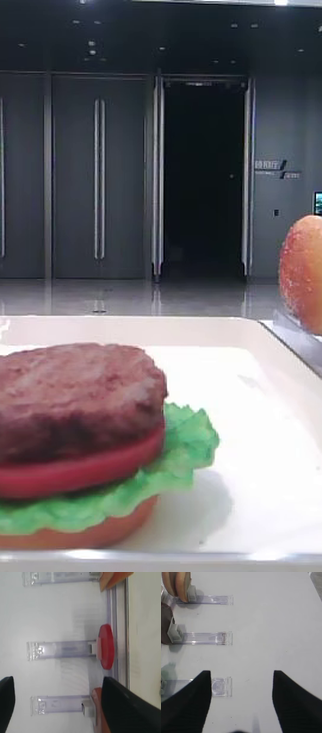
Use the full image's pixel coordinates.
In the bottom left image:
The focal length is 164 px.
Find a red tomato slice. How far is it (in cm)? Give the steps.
Position in the image: (106, 651)
Endpoints: (105, 624), (105, 669)
Size in the image = 669 − 624 = 45 px
True size ≈ 7.8 cm
Distance = focal length × true size ÷ size in the image = 164 × 7.8 ÷ 45 = 28.4 cm
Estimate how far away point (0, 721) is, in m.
0.094
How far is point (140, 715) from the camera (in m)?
0.070
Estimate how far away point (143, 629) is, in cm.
33.6
